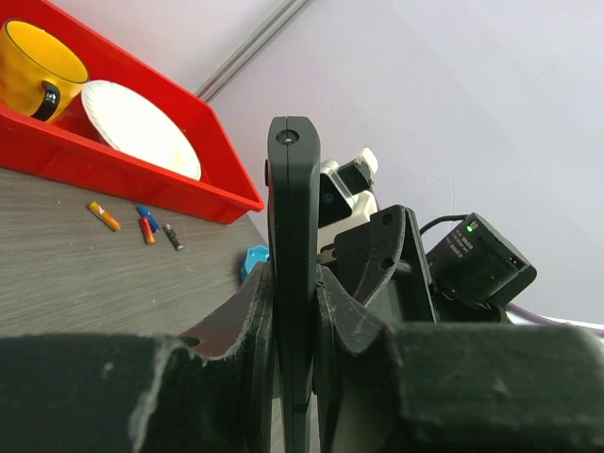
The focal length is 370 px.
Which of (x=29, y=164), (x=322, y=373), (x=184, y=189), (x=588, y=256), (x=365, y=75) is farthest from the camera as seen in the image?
(x=365, y=75)

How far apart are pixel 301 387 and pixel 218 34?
2.636ft

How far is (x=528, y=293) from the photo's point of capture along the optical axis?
683 mm

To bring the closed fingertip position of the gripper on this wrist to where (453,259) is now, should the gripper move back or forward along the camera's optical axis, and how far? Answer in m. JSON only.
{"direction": "forward", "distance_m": 0.124}

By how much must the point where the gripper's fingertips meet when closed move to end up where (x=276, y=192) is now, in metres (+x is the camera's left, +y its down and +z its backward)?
(0.003, -0.027, 0.062)

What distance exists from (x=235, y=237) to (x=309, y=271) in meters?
0.613

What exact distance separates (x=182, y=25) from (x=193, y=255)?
1.456 ft

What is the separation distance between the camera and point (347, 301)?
10.2 cm

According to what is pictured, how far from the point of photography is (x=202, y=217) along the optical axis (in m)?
0.634

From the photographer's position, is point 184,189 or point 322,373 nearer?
point 322,373

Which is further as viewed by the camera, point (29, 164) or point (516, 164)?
point (516, 164)

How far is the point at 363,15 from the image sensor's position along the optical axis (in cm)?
76.5

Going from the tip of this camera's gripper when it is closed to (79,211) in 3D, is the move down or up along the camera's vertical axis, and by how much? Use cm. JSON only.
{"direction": "up", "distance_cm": 3.8}

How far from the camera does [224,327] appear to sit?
82 mm

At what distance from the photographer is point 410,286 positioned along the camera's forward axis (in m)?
0.212

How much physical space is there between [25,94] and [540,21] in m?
0.810

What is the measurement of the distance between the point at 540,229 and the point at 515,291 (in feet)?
1.566

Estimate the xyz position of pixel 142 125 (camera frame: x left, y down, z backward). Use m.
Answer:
(0.263, -0.168, -0.603)

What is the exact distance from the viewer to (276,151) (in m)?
0.089

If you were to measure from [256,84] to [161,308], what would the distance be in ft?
1.955

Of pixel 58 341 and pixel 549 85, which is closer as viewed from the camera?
pixel 58 341

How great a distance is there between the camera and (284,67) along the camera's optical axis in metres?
0.826

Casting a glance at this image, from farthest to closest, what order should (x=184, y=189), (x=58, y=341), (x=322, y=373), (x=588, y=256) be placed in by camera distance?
(x=588, y=256) > (x=184, y=189) > (x=322, y=373) > (x=58, y=341)

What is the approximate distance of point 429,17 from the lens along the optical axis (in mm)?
725

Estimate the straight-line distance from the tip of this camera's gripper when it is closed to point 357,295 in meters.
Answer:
0.054

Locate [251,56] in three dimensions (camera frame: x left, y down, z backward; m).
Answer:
(0.118, -0.396, -0.846)

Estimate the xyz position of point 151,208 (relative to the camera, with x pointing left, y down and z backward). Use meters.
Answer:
(0.222, -0.030, -0.542)
